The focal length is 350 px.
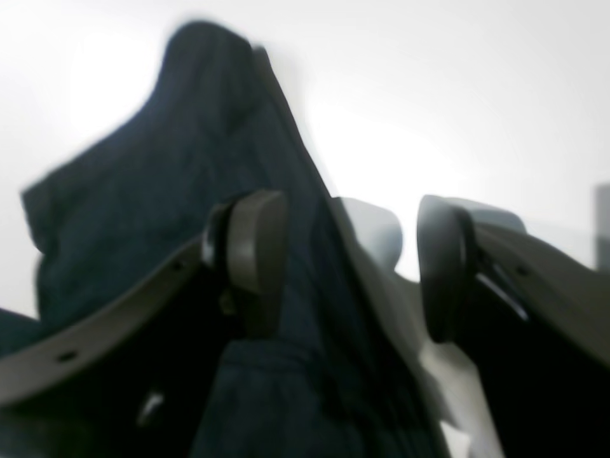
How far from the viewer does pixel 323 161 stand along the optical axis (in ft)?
0.528

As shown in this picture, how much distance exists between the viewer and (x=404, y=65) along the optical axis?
0.495 ft

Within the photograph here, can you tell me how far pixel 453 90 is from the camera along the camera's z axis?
14.0 centimetres

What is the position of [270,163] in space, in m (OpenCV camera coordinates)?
(-0.014, -0.029, 0.156)

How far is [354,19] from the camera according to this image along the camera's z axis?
0.538ft

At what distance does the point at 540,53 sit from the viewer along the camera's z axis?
0.403ft

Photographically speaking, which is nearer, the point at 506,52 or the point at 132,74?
the point at 506,52

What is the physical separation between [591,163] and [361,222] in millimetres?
88

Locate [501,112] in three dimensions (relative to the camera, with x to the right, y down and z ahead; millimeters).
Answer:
(78, -46, 130)

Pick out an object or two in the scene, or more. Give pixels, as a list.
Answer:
- cloth (130, 210)

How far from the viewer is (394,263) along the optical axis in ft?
0.466

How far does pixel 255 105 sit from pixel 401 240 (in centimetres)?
9.0

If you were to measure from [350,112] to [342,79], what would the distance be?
17 mm

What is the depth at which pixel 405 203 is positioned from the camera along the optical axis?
0.491 ft

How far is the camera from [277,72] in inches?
6.87

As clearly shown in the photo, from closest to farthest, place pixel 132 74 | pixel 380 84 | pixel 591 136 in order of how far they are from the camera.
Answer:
pixel 591 136, pixel 380 84, pixel 132 74

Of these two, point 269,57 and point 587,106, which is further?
point 269,57
